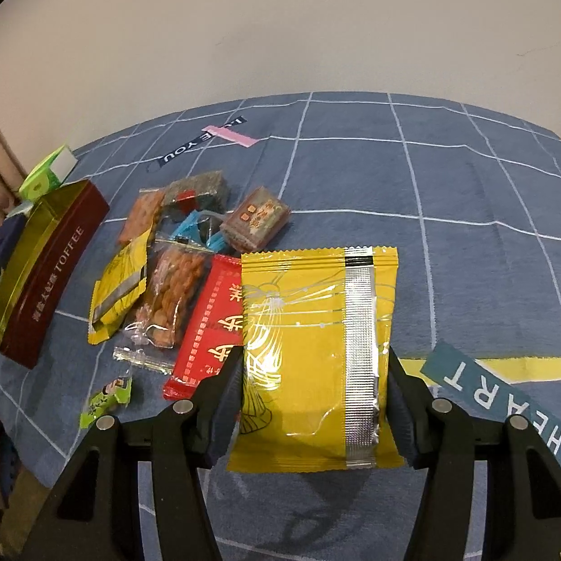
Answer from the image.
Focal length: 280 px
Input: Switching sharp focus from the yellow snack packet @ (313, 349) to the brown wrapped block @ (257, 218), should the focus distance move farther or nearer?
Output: Farther.
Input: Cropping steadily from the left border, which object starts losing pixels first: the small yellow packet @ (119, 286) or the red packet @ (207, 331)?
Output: The small yellow packet.
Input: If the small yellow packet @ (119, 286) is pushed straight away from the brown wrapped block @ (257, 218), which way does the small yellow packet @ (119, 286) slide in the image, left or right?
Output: Left.
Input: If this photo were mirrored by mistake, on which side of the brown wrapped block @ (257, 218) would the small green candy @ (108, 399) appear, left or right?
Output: Right.
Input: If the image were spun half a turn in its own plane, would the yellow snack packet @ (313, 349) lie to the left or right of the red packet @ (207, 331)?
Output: Left.
